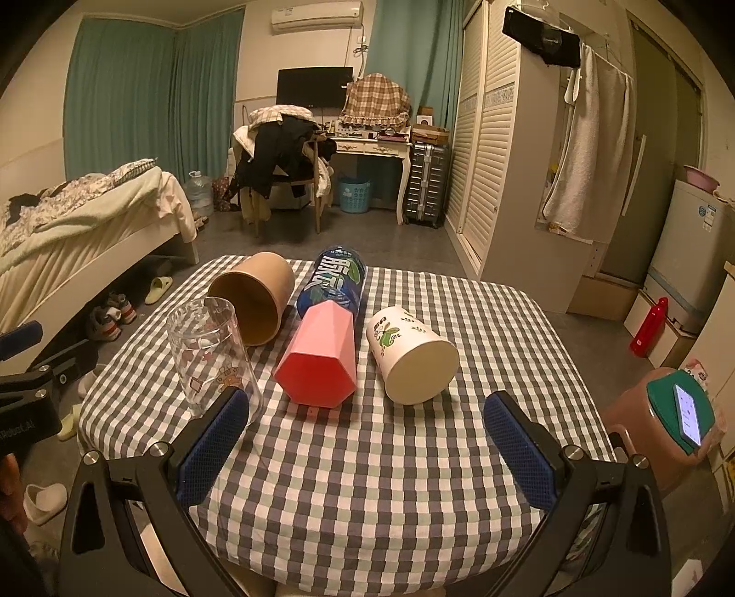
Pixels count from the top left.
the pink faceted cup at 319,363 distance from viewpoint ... 0.213 m
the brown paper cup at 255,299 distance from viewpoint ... 0.345 m
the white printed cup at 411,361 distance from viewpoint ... 0.223 m
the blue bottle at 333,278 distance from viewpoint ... 0.300 m
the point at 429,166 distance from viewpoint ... 2.033 m
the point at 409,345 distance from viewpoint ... 0.223 m
